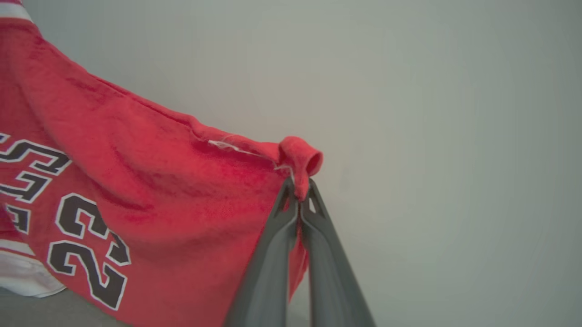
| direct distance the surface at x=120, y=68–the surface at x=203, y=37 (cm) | 14.8 |
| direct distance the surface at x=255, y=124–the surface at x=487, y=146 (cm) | 29.0 |
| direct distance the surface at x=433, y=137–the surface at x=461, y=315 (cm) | 26.6 |
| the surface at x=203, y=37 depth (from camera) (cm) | 27.8 |
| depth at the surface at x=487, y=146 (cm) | 26.7 |
